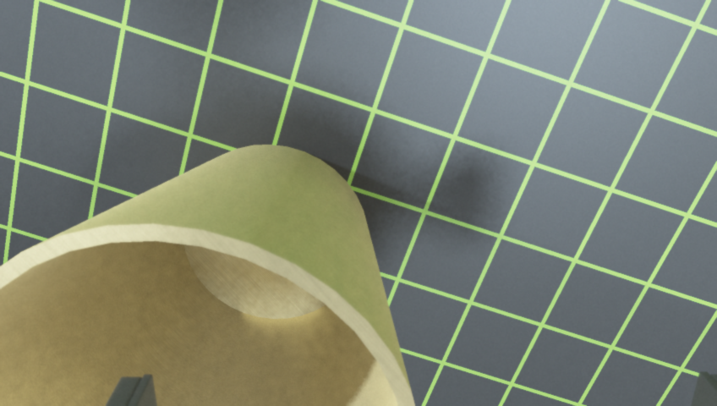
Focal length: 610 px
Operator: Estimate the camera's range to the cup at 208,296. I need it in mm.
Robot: 207
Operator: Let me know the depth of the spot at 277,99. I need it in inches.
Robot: 7.4
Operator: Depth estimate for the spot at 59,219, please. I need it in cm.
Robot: 20.7
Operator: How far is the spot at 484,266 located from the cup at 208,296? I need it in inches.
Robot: 3.7
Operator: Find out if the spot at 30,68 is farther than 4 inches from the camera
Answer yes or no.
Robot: yes
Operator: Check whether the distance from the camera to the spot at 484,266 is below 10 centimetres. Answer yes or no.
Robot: no
